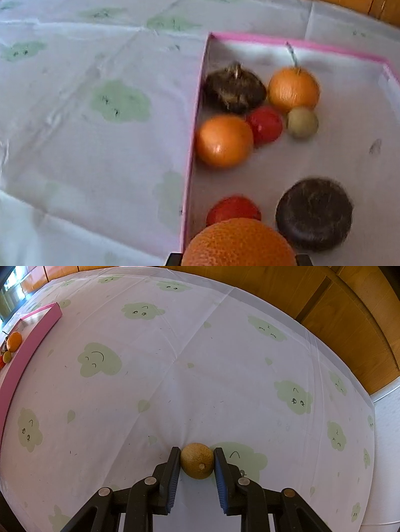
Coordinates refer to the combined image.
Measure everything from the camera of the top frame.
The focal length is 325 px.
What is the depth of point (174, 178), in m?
0.205
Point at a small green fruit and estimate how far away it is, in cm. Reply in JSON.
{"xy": [302, 122], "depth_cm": 22.5}
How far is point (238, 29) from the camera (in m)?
0.351
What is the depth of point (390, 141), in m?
0.253
